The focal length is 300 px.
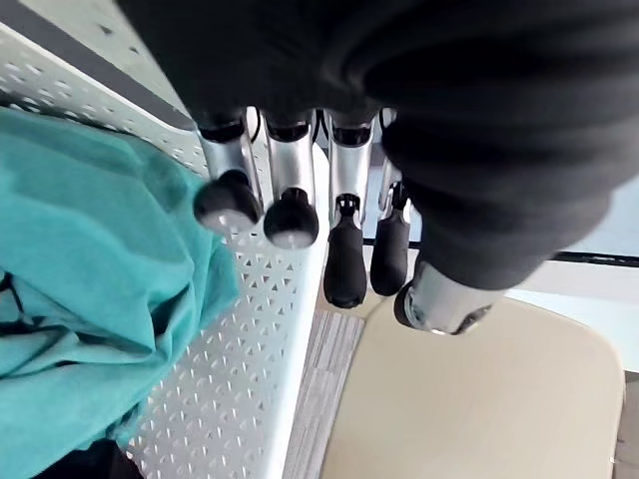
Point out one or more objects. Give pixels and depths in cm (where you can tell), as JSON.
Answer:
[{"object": "teal cloth", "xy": [81, 259], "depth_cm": 12.9}, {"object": "perforated wall", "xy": [251, 330]}]

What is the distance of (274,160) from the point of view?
104 mm

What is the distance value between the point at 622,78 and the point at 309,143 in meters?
0.078

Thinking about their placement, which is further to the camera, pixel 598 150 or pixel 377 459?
pixel 377 459

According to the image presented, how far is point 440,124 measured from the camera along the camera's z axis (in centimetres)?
4.7

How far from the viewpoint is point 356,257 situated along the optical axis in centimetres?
12.5

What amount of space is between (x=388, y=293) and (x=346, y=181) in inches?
2.14

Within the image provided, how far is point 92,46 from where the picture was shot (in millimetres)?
92

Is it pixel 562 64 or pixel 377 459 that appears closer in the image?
pixel 562 64

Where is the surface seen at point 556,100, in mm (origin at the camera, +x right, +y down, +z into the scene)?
(31, -21, 41)

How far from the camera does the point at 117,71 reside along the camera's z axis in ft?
0.339

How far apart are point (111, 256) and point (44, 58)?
7.6cm

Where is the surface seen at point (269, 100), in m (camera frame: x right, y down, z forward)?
(-0.013, -0.035, 0.070)

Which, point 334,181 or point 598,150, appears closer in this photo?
point 598,150

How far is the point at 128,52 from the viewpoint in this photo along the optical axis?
3.78 inches

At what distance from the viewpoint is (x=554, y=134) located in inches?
1.74

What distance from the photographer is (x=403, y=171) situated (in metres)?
0.061

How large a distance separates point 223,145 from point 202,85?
1.00 inches
